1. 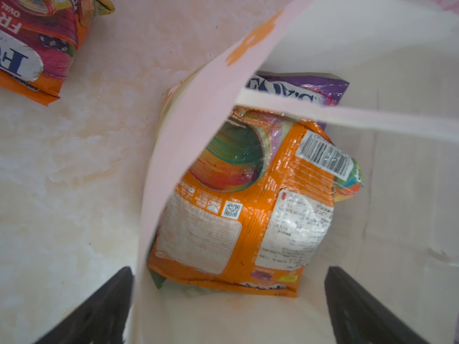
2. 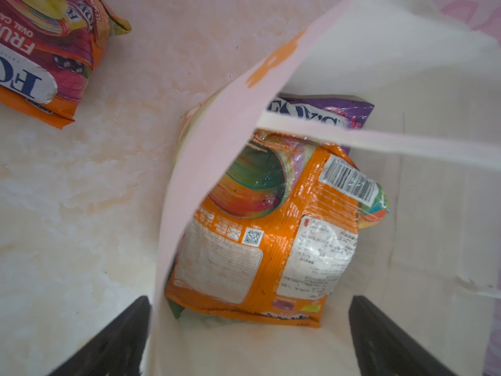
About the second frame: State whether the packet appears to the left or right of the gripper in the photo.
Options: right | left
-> left
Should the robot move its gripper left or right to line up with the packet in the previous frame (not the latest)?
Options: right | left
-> left
